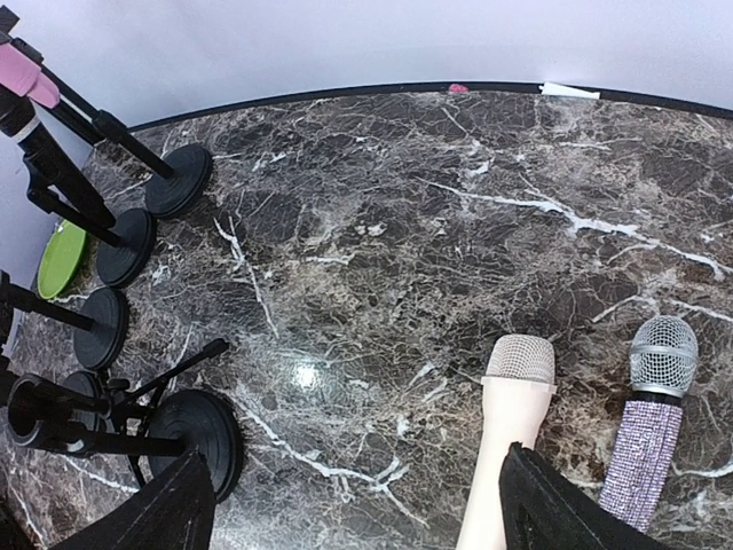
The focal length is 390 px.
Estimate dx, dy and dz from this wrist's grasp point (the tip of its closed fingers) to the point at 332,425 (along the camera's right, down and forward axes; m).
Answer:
(-0.018, 0.063, 0.195)

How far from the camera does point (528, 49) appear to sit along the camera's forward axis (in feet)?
1.04

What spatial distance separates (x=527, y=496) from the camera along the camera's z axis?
3.12 inches

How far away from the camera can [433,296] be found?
299 millimetres

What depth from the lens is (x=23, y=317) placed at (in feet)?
1.76

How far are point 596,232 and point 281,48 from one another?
38.4 cm

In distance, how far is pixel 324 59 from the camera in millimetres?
407

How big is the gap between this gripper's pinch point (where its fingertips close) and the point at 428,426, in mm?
187

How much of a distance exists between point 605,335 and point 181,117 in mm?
625

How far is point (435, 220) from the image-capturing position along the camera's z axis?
1.056 feet

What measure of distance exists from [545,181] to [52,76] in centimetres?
46.2

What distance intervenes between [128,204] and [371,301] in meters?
0.41

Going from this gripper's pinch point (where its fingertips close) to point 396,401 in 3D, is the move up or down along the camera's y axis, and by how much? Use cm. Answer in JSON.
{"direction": "down", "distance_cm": 4.1}

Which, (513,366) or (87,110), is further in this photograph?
(87,110)

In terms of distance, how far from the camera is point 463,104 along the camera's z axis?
0.36 m

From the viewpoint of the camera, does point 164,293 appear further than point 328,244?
Yes

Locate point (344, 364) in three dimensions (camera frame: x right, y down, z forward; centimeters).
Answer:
(-0.9, 7.0, 30.4)

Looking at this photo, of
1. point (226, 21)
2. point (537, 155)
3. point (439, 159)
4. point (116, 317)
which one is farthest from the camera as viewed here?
point (116, 317)

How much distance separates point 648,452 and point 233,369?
13.00 inches

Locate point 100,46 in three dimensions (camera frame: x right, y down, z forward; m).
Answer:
(-0.377, -0.338, 0.426)

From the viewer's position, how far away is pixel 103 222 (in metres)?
0.41

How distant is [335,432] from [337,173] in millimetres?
239

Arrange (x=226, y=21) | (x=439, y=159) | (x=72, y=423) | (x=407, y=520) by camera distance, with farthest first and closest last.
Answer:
(x=226, y=21) > (x=439, y=159) > (x=407, y=520) > (x=72, y=423)

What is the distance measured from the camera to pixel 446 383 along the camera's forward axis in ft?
0.89

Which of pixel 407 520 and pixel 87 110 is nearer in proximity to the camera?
pixel 407 520

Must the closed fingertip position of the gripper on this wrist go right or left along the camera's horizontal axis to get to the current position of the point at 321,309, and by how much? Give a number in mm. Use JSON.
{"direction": "left", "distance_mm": 29}

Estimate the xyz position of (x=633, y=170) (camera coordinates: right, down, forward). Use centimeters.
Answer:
(24.0, -9.1, 27.2)
